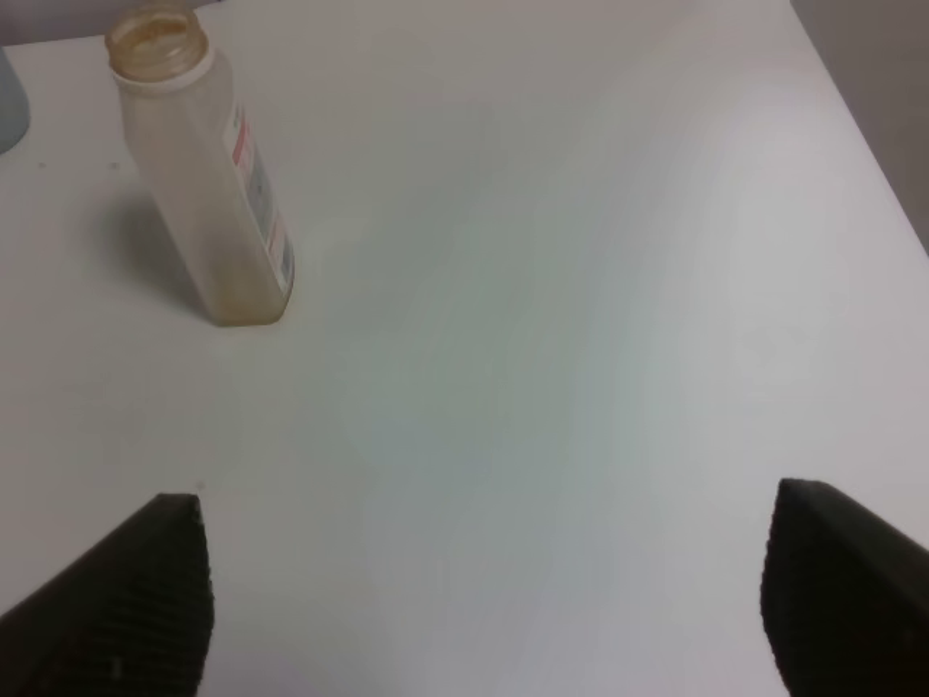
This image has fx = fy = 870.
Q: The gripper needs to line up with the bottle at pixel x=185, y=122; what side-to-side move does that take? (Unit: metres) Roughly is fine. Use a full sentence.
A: The left/right displacement of the bottle at pixel x=185, y=122 relative to the tool tip is 0.10 metres to the left.
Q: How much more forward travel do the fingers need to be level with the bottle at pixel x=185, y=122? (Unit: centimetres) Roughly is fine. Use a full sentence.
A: Depth-wise, along the approach, the bottle at pixel x=185, y=122 lies in front of the fingers by 23 centimetres.
